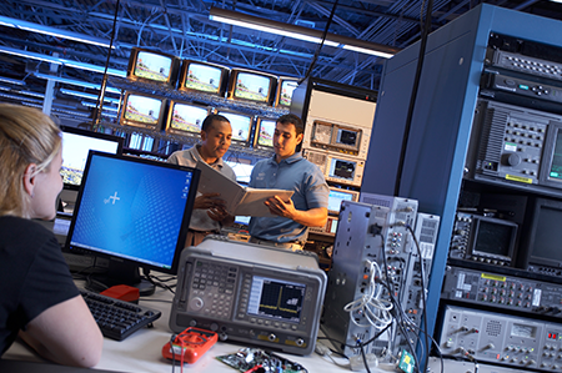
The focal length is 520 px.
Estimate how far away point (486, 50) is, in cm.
178.7
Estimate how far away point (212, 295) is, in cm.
154.9
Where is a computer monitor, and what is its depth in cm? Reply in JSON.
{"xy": [133, 216], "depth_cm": 175.6}
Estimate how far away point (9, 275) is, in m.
1.169
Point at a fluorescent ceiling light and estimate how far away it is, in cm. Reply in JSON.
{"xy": [299, 31], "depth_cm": 492.8}
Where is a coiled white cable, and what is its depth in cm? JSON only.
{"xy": [371, 303], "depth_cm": 156.2}
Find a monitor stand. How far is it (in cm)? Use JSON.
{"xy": [120, 278], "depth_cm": 185.6}
